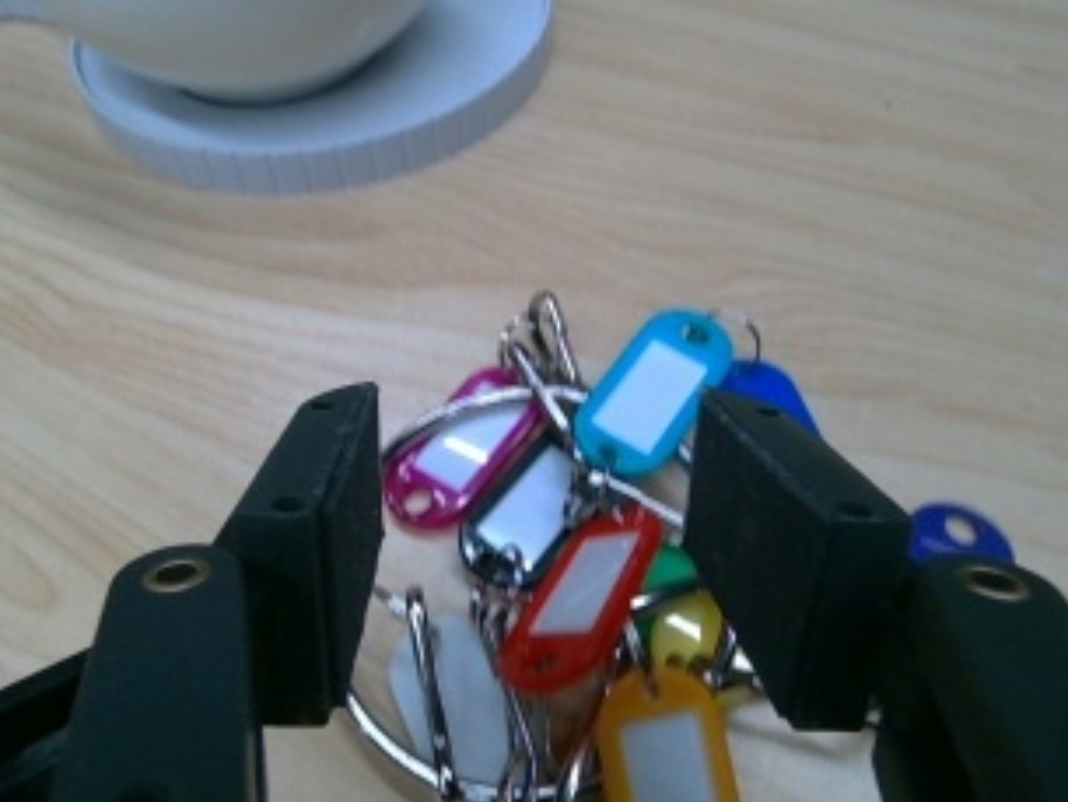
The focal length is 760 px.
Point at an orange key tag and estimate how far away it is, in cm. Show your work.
Location: (660, 726)
Edge pixels: (603, 772), (727, 746)
Span in pixels = sqrt((727 - 603)^2 + (772 - 746)^2) = 127 px
Physical span: about 2.1 cm
Distance from the camera = focal length * physical span / span in pixels = 760 * 2.1 / 127 = 12.6 cm
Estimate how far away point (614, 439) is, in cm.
16.3
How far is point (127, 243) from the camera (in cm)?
22.3
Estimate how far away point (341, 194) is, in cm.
23.1
